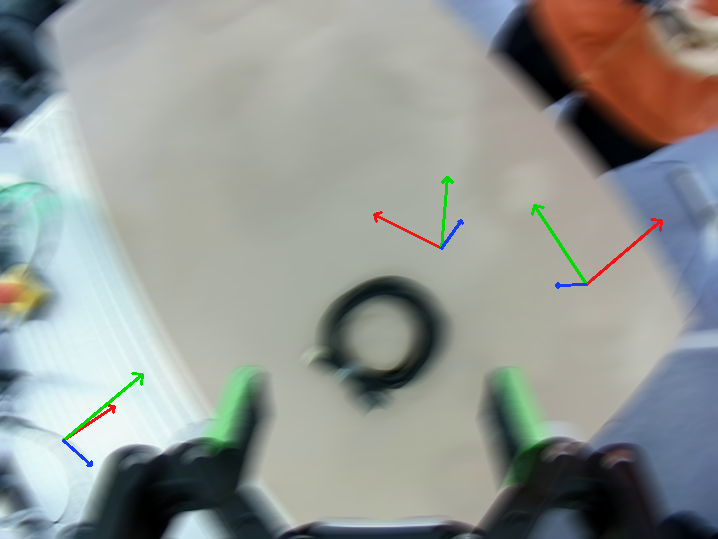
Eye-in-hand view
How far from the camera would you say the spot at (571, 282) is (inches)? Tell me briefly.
I'd say 18.1 in.
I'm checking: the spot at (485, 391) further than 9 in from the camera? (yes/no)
yes
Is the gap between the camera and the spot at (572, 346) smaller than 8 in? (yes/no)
no
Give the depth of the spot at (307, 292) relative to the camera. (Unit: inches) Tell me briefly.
I'd say 18.1 in.
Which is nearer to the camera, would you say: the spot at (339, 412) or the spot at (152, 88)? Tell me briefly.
Should be the spot at (339, 412).
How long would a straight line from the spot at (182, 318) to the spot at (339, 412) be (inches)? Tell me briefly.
About 8.5 in.
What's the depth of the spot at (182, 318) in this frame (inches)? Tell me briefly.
That's 17.9 in.
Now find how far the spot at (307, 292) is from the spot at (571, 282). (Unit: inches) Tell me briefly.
12.7 in
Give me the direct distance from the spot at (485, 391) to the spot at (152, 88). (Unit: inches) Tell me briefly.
Close to 24.6 in.
